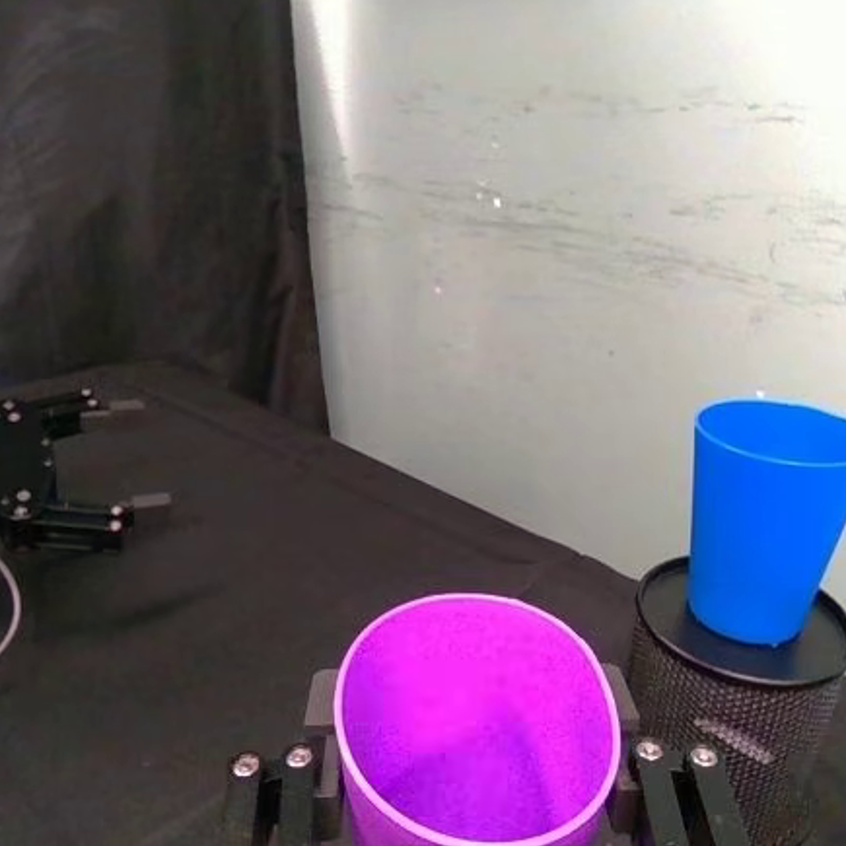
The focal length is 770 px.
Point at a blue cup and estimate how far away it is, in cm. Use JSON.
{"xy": [778, 465], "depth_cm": 26.1}
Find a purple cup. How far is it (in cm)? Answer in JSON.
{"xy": [473, 705], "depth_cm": 16.6}
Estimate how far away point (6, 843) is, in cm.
31.7
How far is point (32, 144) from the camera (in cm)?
74.2
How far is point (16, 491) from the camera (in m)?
0.369
